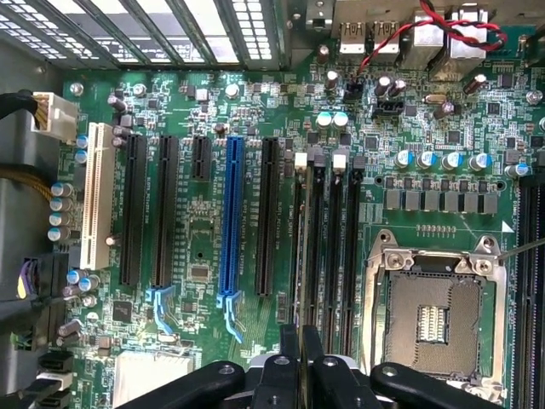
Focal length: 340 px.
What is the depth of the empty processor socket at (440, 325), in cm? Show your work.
Real size ≈ 5.0 cm
Endpoints: (385, 321), (478, 328)
Size in pixels = sqrt((478 - 385)^2 + (328 - 321)^2) = 93 px
Depth = focal length * real size / size in pixels = 340 * 5.0 / 93 = 18.3 cm
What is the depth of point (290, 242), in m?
0.196
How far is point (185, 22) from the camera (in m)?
0.156
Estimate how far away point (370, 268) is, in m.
0.191
